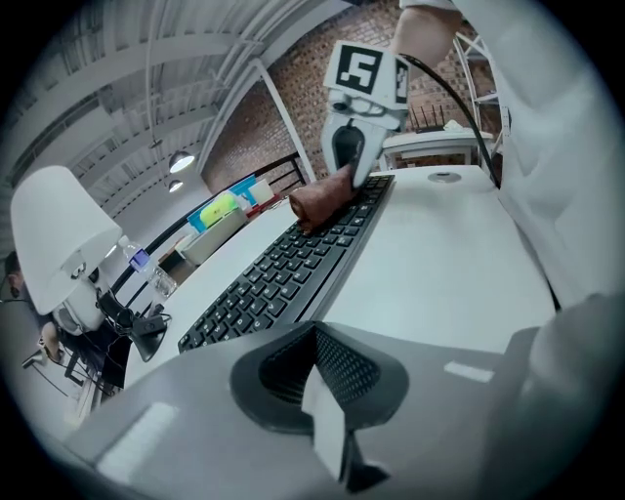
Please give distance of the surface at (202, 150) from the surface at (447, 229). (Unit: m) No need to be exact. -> 5.67 m
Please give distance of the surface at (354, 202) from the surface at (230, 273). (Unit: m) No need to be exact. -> 0.24 m
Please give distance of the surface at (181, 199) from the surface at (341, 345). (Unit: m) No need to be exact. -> 5.85 m
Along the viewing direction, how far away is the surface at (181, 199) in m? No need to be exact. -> 3.69 m
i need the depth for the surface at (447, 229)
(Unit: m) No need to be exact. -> 0.13 m
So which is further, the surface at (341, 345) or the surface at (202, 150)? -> the surface at (202, 150)
